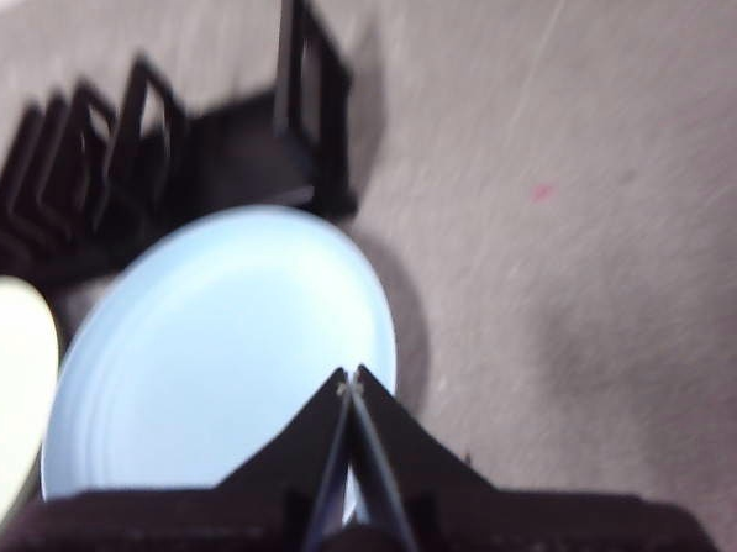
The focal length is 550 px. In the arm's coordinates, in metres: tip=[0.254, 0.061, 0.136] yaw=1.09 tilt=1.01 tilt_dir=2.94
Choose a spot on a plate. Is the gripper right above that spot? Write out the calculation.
Plate: pixel (222, 330)
Spot straight below the gripper: (478, 514)
Offset right in the image ≈ -0.136 m
Offset up in the image ≈ 0.107 m
Image right, in the arm's axes = (cos(yaw), sin(yaw)) = (cos(1.09), sin(1.09)) = (0.462, 0.887)
Image up, in the arm's axes = (-sin(yaw), cos(yaw)) = (-0.887, 0.462)
Move = offset right × image right + offset up × image up = -0.136 × (0.462, 0.887) + 0.107 × (-0.887, 0.462) = (-0.158, -0.071) m
New position = tip + move = (0.254, 0.061) + (-0.158, -0.071) = (0.096, -0.010) m
Length of the move = √((-0.158)² + (-0.071)²) = 0.173 m
Lined up (within 0.02 m)? 0.173 ≥ 0.02, so no
